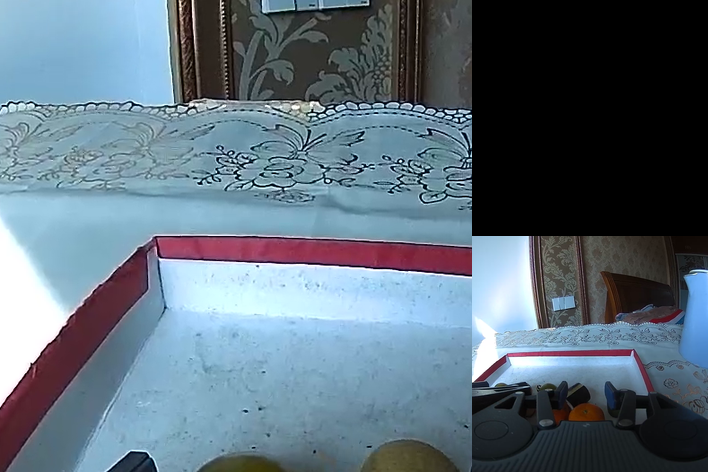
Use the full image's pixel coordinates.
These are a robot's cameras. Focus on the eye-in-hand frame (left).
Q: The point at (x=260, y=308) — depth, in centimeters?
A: approx. 27.5 cm
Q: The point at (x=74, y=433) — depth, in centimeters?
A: approx. 21.1 cm
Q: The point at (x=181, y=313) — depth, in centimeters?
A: approx. 28.2 cm
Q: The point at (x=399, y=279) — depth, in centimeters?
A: approx. 25.9 cm
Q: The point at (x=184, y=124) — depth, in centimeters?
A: approx. 54.4 cm
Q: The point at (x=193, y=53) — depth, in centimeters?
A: approx. 80.9 cm
